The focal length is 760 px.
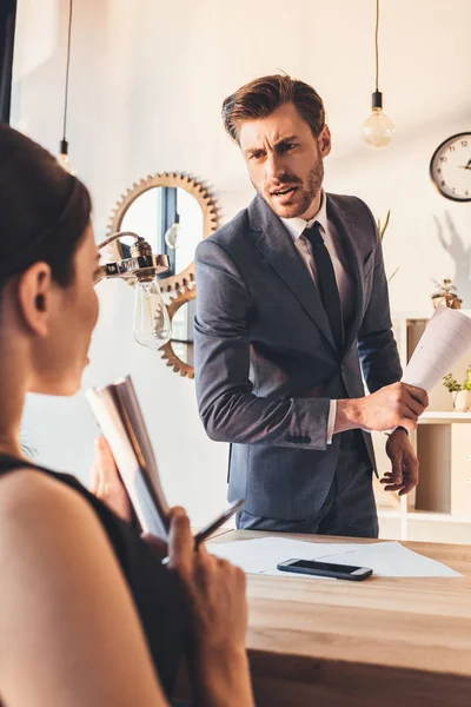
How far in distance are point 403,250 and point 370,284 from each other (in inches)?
65.9

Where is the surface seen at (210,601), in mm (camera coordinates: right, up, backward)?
(-25, -241, -735)

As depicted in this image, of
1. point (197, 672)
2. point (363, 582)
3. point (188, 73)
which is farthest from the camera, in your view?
point (188, 73)

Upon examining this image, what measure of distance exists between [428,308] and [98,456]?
2.82 meters

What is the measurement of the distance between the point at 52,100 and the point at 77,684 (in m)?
4.41

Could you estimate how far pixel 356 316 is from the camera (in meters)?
1.84

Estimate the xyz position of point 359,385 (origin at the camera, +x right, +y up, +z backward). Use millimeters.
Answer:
(304, -79, -1851)

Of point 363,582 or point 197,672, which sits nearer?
point 197,672

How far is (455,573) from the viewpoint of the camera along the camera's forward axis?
4.01 ft

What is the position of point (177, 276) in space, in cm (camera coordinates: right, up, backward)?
(-31, 41, -399)

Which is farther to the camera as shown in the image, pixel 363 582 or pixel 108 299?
pixel 108 299

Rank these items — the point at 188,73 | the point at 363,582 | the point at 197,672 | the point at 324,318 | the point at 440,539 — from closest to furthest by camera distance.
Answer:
the point at 197,672 < the point at 363,582 < the point at 324,318 < the point at 440,539 < the point at 188,73

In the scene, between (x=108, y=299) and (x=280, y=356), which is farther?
(x=108, y=299)

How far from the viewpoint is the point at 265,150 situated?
1.89 m

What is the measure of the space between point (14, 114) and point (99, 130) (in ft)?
2.02

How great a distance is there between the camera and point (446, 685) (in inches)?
30.8

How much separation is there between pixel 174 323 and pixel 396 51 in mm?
1737

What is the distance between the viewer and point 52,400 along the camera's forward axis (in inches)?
165

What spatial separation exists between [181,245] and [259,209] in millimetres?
2164

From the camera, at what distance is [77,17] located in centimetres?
439

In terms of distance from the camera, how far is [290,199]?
6.16ft

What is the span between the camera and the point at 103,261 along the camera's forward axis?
4.58 m

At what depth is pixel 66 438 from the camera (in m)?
4.19
